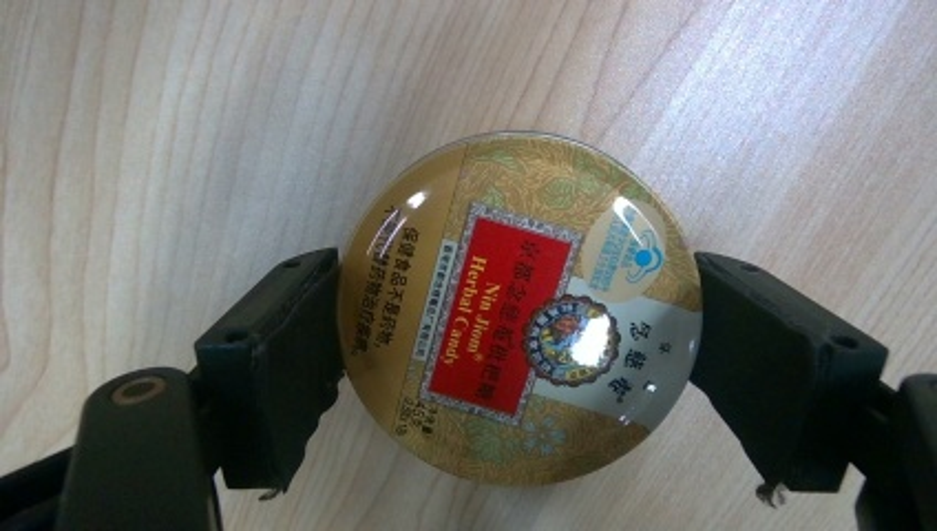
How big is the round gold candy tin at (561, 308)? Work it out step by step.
Real span ~ 6.5 cm
Edges: (339, 308), (699, 308)
Apparent span = 699 - 339 = 360 px
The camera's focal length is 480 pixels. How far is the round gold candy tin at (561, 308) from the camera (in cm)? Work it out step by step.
Depth = focal length * real span / apparent span = 480 * 6.5 / 360 = 8.7 cm
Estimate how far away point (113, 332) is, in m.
0.131
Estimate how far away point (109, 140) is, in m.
0.120
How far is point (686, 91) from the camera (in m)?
0.107
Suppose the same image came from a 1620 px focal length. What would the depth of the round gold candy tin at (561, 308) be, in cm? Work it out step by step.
Depth = focal length * real span / apparent span = 1620 * 6.5 / 360 = 29.2 cm
